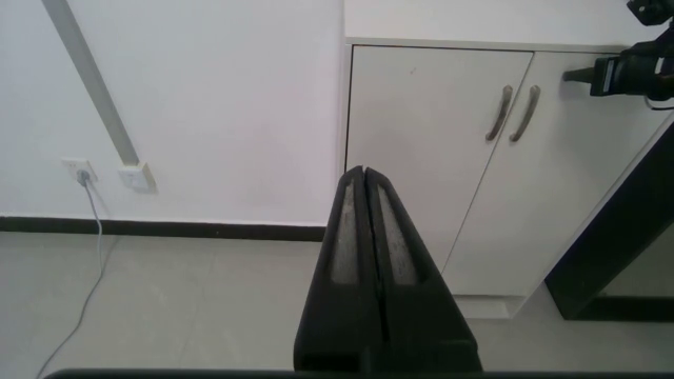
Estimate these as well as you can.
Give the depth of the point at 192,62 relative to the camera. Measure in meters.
0.731 m or so.

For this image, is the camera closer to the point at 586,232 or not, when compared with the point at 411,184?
no

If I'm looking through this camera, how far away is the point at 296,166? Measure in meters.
Roughly 0.918 m.

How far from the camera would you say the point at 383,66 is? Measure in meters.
About 0.449 m from the camera.

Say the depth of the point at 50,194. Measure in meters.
Somewhere near 1.004 m.

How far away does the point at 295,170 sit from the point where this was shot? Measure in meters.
Its depth is about 0.924 m.

